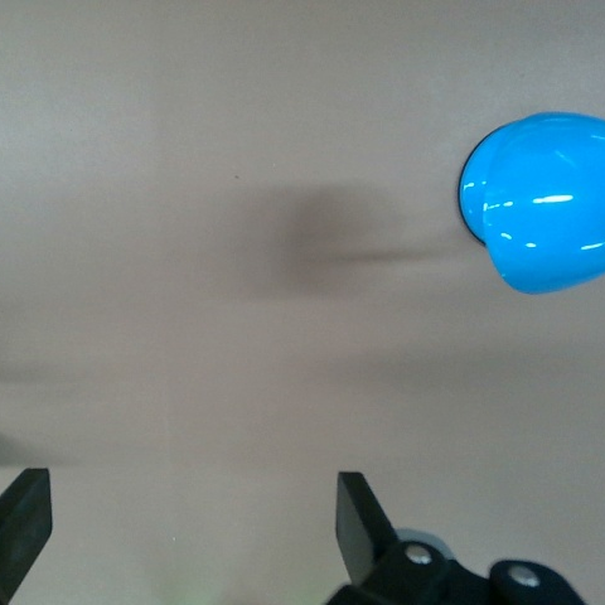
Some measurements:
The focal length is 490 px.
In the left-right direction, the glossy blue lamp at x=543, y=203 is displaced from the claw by 20.6 centimeters to the right.
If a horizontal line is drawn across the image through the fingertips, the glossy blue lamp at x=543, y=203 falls above it.
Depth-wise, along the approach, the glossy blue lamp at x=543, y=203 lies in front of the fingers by 14.7 centimeters.
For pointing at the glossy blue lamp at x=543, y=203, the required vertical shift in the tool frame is up.
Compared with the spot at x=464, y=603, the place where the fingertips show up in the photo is higher.
